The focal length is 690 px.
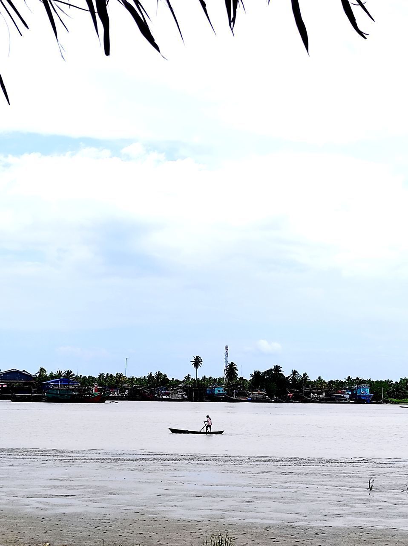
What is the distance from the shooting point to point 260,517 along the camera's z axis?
25.1 metres

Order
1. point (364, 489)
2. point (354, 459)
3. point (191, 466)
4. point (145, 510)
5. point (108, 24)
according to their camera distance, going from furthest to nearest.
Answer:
point (354, 459) > point (191, 466) > point (364, 489) > point (145, 510) > point (108, 24)

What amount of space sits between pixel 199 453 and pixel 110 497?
85.3 feet

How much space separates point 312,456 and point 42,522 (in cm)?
3706

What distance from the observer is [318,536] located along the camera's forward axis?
71.4 feet

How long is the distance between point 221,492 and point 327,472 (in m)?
12.8

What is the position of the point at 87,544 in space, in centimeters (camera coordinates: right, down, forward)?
(-328, 762, 1950)

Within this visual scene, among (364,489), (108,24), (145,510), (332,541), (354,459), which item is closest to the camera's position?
(108,24)

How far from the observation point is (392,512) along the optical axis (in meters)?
26.6

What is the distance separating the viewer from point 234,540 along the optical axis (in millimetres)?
20578

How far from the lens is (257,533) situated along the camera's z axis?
22.1 meters

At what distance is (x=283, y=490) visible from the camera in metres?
32.4

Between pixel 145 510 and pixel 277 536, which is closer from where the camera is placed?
pixel 277 536

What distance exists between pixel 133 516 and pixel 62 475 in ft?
43.8

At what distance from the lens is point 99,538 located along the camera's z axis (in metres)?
20.5

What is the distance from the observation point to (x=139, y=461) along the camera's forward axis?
4756 centimetres

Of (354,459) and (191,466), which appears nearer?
(191,466)

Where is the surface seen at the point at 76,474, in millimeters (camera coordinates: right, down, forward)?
(-6992, 10971, 37969)

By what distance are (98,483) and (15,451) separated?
22.1 m

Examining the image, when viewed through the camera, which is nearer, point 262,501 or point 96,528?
point 96,528

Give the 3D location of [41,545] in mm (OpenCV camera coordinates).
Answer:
(-4315, 7213, 18406)

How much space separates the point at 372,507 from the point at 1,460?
26.7 meters

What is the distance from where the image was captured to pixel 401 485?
35.3 m
